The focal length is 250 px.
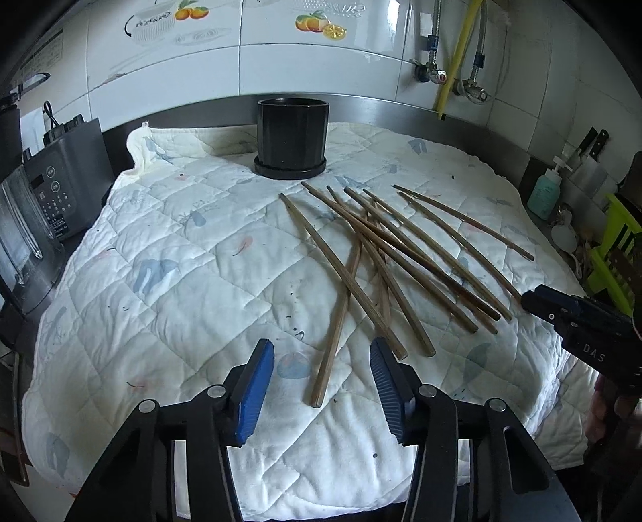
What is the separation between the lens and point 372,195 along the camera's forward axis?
0.307m

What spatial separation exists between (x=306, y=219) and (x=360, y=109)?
0.333m

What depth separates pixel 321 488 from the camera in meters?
0.103

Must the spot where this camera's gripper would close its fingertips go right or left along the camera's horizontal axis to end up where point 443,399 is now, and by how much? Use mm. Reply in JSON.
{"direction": "right", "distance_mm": 41}

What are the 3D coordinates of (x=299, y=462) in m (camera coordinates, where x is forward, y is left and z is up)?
(0.112, 0.013, -0.104)

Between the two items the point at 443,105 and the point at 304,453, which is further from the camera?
the point at 443,105

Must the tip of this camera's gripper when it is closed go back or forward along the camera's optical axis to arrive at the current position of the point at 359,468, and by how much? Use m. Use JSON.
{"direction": "back", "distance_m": 0.019}

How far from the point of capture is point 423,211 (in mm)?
301

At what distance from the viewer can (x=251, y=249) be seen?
223mm

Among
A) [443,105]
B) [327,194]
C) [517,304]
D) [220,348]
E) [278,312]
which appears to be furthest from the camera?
[443,105]

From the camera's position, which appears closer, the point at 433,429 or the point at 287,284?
the point at 433,429

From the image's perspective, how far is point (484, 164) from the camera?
18.65 inches

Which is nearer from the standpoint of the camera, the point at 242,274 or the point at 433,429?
the point at 433,429

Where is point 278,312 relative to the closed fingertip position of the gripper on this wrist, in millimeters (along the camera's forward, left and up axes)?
(50, 32, 10)

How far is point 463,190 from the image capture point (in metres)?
0.377

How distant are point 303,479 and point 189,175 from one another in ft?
1.347

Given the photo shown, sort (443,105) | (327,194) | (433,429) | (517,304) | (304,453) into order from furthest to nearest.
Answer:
1. (443,105)
2. (327,194)
3. (517,304)
4. (304,453)
5. (433,429)

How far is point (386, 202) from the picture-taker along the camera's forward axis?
12.09 inches

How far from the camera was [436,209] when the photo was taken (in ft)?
1.024

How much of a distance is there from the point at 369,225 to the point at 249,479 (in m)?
0.242

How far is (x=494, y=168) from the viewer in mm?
513

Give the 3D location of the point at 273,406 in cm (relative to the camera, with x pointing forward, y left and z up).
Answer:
(13.4, 2.9, -7.7)

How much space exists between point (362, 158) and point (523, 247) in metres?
0.320

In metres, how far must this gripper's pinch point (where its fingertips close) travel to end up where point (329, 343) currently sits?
0.036

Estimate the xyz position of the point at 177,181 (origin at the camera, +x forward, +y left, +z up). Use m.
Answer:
(0.317, 0.226, 0.152)

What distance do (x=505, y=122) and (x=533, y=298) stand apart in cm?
60.8

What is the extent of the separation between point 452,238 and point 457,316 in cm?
12.1
